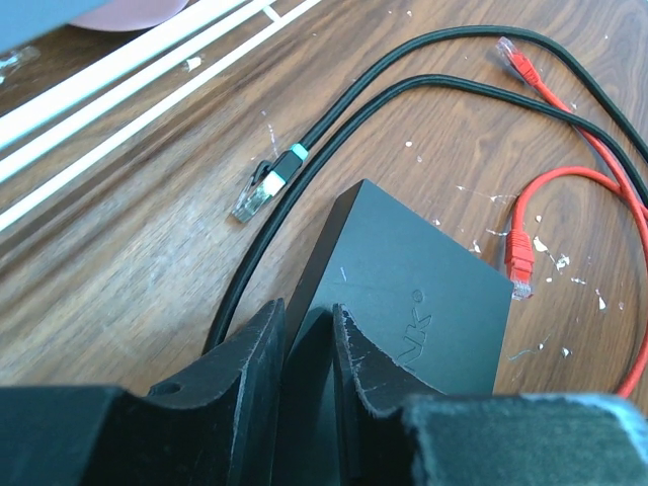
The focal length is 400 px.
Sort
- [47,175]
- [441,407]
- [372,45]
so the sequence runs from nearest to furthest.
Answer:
[441,407]
[47,175]
[372,45]

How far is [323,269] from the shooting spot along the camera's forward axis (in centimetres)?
15.4

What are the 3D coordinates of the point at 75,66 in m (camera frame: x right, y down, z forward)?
(-0.100, -0.070, 0.153)

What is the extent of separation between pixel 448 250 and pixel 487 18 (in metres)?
0.21

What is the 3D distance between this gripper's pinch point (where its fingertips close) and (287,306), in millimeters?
24

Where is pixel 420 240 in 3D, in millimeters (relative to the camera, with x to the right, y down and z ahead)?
(40, -3, 177)

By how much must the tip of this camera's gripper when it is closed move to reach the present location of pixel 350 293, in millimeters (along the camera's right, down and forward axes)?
(16, -6, 7)

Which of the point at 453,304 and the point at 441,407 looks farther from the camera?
the point at 453,304

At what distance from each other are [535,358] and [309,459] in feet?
0.54

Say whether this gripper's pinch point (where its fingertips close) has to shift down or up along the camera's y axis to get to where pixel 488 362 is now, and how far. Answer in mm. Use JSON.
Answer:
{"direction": "down", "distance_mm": 28}

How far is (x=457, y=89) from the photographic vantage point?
10.13 inches

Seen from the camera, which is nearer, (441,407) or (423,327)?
(441,407)

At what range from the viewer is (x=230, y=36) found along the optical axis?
0.19 m

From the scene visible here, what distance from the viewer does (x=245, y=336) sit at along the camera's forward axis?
0.10 m

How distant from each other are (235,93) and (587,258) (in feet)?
0.86

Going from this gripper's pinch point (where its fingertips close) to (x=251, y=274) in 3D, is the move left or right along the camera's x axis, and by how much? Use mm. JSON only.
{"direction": "left", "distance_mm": 25}

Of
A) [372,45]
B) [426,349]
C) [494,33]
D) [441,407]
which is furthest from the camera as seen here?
[494,33]

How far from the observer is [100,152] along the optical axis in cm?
13.3

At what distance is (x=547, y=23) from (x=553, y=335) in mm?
266

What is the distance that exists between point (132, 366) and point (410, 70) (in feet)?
0.71

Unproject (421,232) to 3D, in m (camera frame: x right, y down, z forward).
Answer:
(0.041, -0.006, 0.178)

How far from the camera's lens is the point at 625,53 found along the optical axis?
39.4cm

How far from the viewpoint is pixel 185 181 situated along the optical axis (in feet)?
0.54

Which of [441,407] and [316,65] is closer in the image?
[441,407]

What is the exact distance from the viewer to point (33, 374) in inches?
4.96

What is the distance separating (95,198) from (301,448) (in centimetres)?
11.6

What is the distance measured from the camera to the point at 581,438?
31 mm
